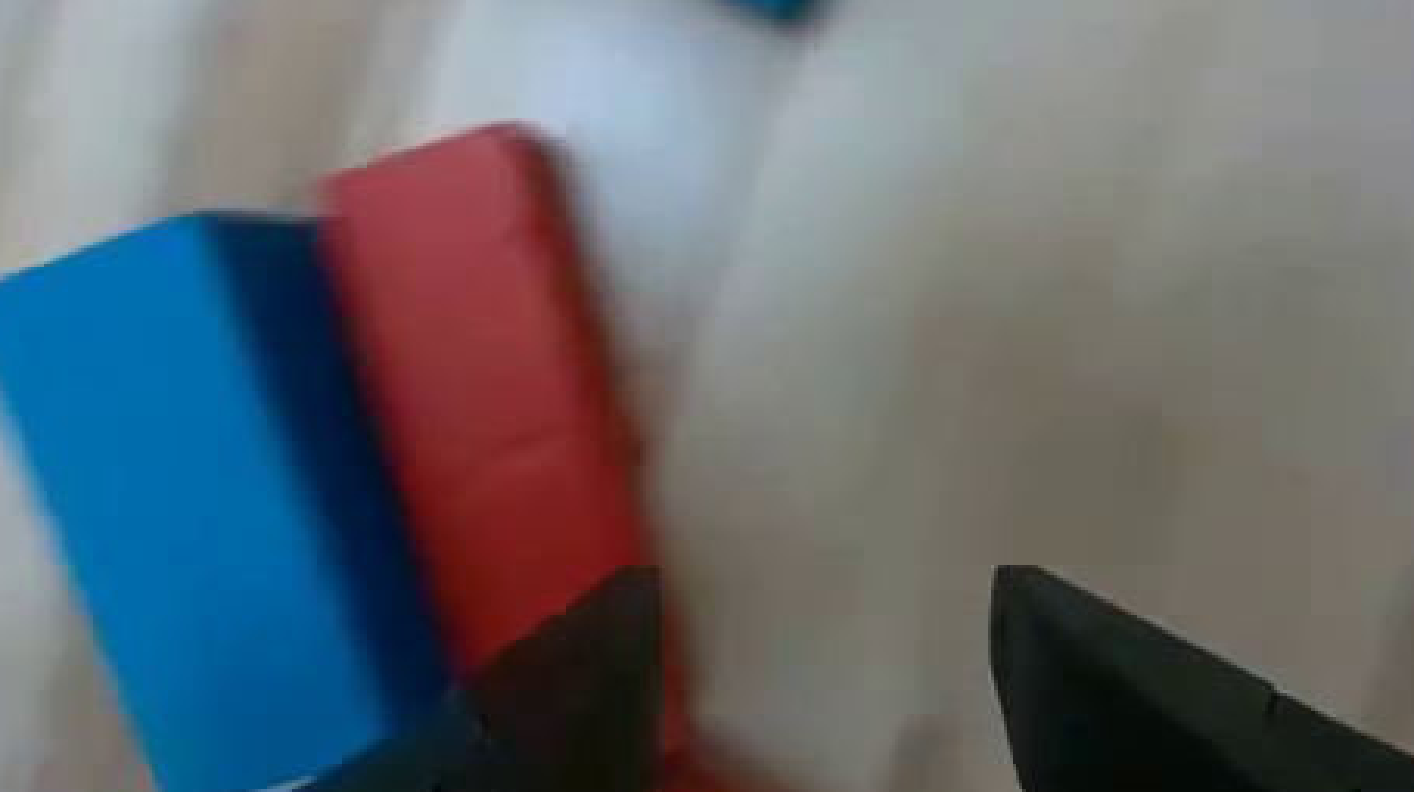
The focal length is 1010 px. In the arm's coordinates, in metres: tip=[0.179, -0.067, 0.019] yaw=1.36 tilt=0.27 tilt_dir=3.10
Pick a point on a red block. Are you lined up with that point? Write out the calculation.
Red block: at (483, 383)
Where the gripper would land: (811, 573)
Offset right in the image ~ -0.037 m
Offset up in the image ~ 0.025 m
Image right, in the arm's axes = (cos(yaw), sin(yaw)) = (cos(1.36), sin(1.36)) = (0.209, 0.978)
Image up, in the arm's axes = (-sin(yaw), cos(yaw)) = (-0.978, 0.209)
Move = offset right * image right + offset up * image up = -0.037 * (0.209, 0.978) + 0.025 * (-0.978, 0.209) = (-0.032, -0.031) m
Target = tip + move = (0.179, -0.067) + (-0.032, -0.031) = (0.147, -0.098) m
Distance to move = sqrt((-0.032)**2 + (-0.031)**2) = 0.045 m
Lined up (within 0.02 m)? 0.045 >= 0.02, so no
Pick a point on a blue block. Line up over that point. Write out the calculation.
Blue block: at (191, 495)
Where the gripper would land: (811, 573)
Offset right in the image ~ -0.063 m
Offset up in the image ~ 0.014 m
Image right, in the arm's axes = (cos(yaw), sin(yaw)) = (cos(1.36), sin(1.36)) = (0.209, 0.978)
Image up, in the arm's axes = (-sin(yaw), cos(yaw)) = (-0.978, 0.209)
Move = offset right * image right + offset up * image up = -0.063 * (0.209, 0.978) + 0.014 * (-0.978, 0.209) = (-0.027, -0.059) m
Target = tip + move = (0.179, -0.067) + (-0.027, -0.059) = (0.152, -0.126) m
Distance to move = sqrt((-0.027)**2 + (-0.059)**2) = 0.065 m
Lined up before moving (within 0.02 m)? 0.065 >= 0.02, so no
